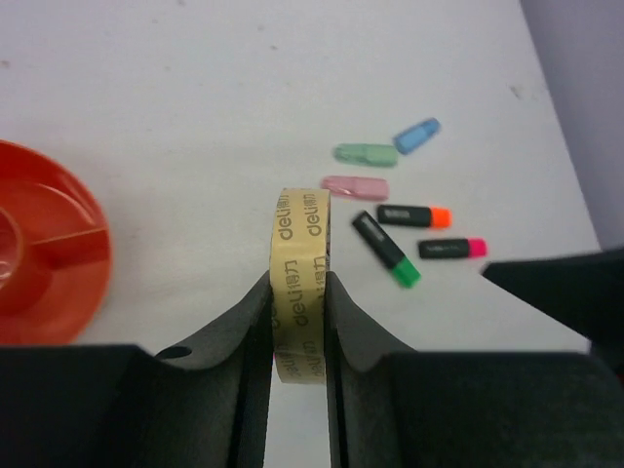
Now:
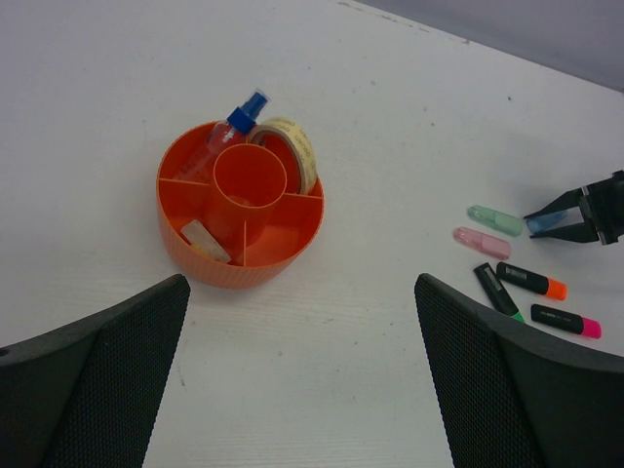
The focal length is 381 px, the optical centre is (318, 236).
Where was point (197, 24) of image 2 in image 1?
out of view
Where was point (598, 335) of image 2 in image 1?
[484, 252]
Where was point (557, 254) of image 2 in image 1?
[438, 176]
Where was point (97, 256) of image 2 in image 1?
out of view
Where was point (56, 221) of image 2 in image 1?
out of view
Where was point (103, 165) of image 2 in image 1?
out of view
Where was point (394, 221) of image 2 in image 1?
[245, 191]
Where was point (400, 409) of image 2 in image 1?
[293, 408]
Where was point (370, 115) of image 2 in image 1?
[186, 52]
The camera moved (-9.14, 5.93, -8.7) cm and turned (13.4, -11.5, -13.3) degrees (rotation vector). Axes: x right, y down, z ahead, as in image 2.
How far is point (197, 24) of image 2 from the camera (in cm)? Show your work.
Same point in image 1: out of view, so can't triangulate
Depth: about 49.6 cm
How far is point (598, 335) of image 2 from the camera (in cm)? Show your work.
Same point in image 1: (484, 252)
Lens distortion: small
Without the rotation = (484, 252) rotated by (-13.4, 11.5, 13.3) degrees = (576, 407)
Shift in y = 407 - 335 = 72 px
Pixels from centre = 407 - 236 = 171 px
Depth = (focal length * move down - pixels from centre * move ahead) / shift = (381 * 5.93 - 171 * (-8.7)) / 72 = (2259.33 - (-1487.7)) / 72 = 3747.03 / 72 = 52.0 cm
